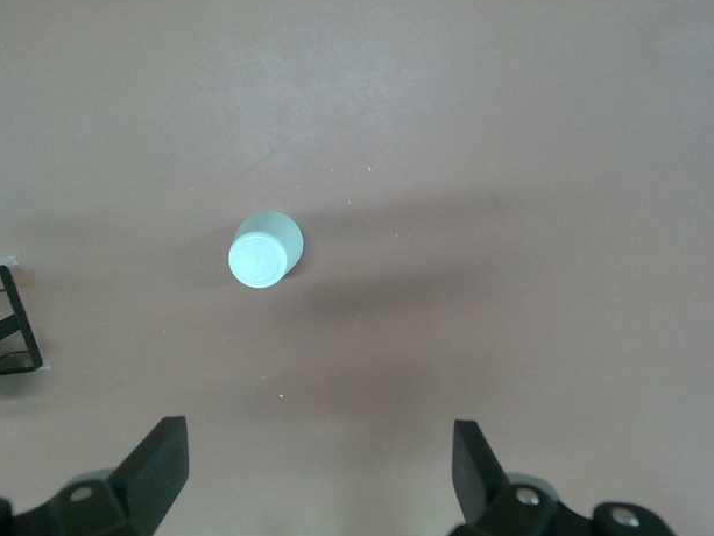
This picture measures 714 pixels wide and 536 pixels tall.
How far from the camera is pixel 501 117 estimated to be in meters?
0.48

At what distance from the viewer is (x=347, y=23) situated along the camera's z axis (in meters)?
0.45

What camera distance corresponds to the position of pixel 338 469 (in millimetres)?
594

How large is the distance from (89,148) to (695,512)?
899 millimetres

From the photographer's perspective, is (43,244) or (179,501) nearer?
(43,244)

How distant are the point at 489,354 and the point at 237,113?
404mm

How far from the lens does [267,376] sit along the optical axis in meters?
0.56

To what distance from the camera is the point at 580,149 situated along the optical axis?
49.1 centimetres

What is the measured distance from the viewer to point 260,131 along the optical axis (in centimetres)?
48.0

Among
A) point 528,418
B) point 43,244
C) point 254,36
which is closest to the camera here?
point 254,36

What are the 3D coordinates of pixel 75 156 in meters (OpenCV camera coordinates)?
(-0.306, -0.121, 0.483)

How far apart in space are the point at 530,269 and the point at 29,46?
0.59 meters

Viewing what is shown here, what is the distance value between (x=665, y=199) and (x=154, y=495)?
1.887 feet

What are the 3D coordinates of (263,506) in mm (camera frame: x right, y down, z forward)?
(-127, 323, 608)

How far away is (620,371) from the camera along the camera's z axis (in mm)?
563

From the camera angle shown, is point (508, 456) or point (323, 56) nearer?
point (323, 56)

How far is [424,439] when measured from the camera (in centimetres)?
58.4

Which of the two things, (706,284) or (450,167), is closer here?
(450,167)

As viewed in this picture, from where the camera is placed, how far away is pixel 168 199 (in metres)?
0.50

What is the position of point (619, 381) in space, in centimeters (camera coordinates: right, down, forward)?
(33.1, 14.3, 56.6)

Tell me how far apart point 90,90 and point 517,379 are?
23.15 inches

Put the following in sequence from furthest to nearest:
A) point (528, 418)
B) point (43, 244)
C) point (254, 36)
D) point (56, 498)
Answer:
1. point (528, 418)
2. point (43, 244)
3. point (254, 36)
4. point (56, 498)

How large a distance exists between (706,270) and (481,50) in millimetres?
370
